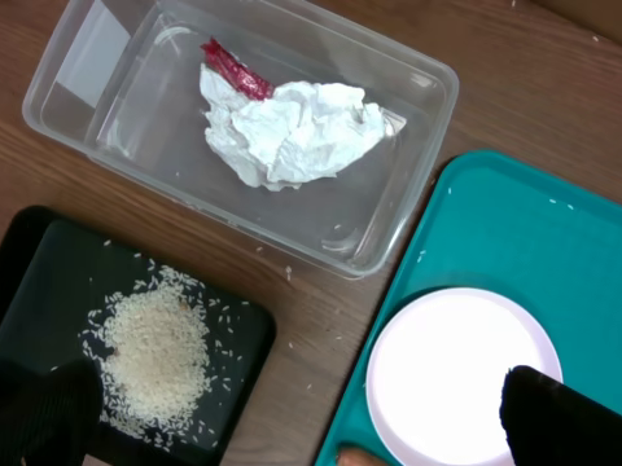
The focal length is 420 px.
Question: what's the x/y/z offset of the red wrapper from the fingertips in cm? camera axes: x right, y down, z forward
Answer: [-5.1, -17.4, 29.6]

